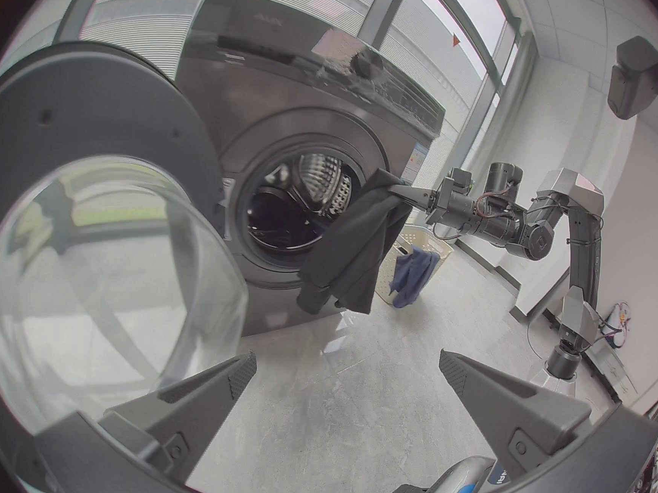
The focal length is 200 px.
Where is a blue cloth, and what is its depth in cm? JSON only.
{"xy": [413, 272], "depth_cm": 82.1}
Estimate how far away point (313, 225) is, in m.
0.77
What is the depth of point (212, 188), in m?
0.23
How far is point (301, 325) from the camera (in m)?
0.73
